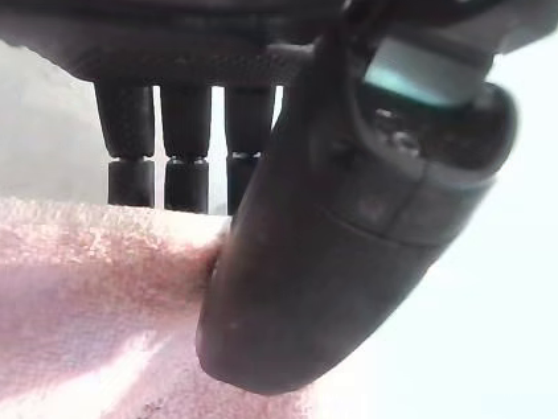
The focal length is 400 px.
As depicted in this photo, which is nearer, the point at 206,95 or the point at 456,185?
the point at 456,185

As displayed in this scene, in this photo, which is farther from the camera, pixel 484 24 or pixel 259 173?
pixel 259 173

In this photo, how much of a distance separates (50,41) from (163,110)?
0.062 meters

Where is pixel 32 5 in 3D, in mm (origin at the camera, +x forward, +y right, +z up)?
(54, -36, 30)

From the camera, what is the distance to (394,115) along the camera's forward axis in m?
0.054

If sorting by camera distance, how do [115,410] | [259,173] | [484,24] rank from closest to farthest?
[484,24] → [259,173] → [115,410]

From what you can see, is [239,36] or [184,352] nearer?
[239,36]

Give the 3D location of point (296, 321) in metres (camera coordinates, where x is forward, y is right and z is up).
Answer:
(0.072, 0.003, -0.020)

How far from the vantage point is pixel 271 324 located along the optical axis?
7.4 cm

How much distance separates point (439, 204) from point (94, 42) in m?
0.057

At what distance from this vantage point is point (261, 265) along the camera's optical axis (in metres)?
0.071

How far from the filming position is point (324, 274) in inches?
2.59

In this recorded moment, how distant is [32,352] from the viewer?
4.65 inches

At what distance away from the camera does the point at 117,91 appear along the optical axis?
0.123 meters

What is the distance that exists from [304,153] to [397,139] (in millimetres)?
13

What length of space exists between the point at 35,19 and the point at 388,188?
58 mm

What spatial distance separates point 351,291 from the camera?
0.215 ft

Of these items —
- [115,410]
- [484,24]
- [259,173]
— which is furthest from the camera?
[115,410]

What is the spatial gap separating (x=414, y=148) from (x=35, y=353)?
0.417ft

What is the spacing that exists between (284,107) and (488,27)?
0.092ft

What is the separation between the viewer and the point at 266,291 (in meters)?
0.073

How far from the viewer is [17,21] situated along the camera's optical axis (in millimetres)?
57

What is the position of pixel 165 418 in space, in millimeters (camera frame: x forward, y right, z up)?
(107, -31, -58)
